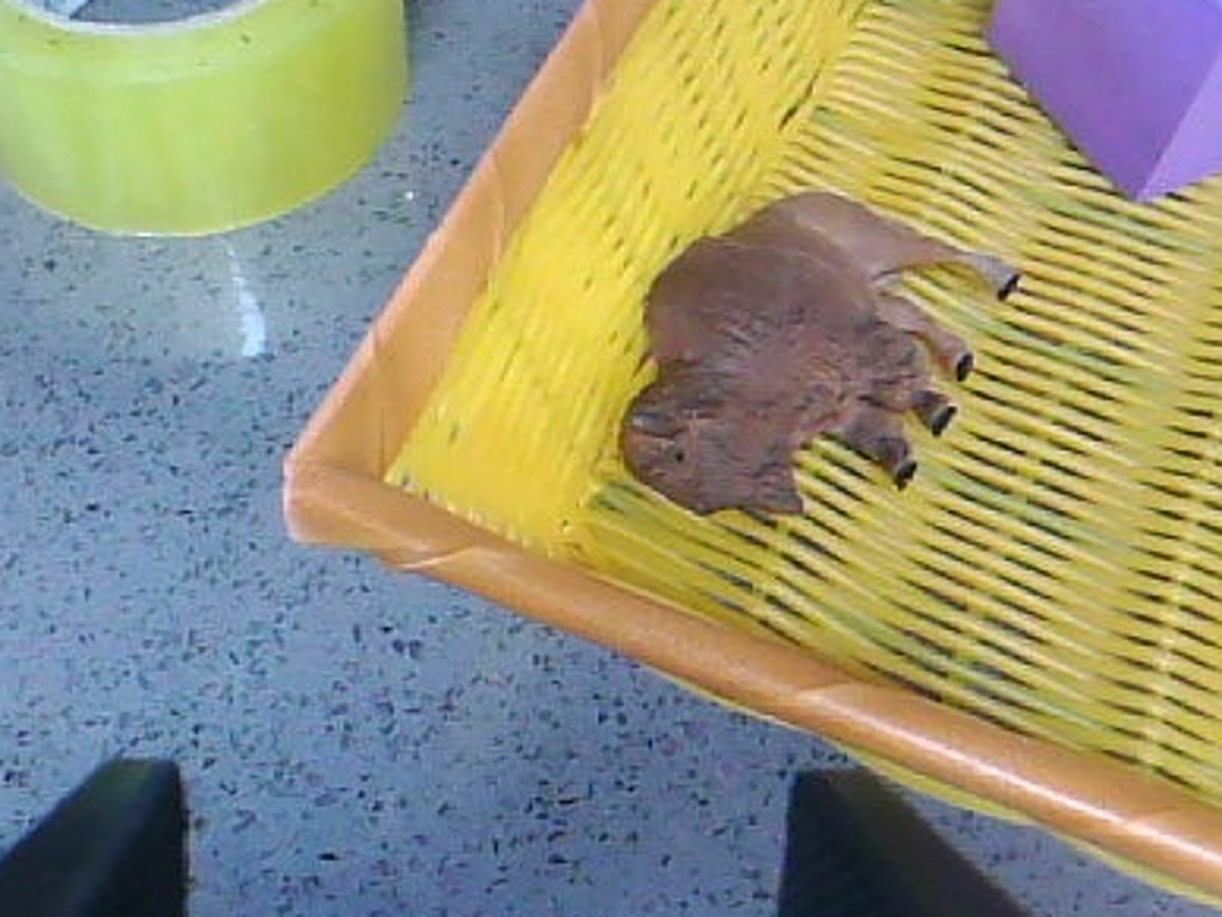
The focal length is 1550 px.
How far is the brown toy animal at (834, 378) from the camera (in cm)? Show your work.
Physical span ≈ 6.1 cm
Edge pixels: (652, 290), (941, 431)
Span in the image = √((941 - 652)² + (431 - 290)²) = 322 px
Distance = focal length × physical span / span in the image = 1550 × 6.1 / 322 = 29.4 cm
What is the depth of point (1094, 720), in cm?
27.5
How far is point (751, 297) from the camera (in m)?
0.29
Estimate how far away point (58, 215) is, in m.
0.36
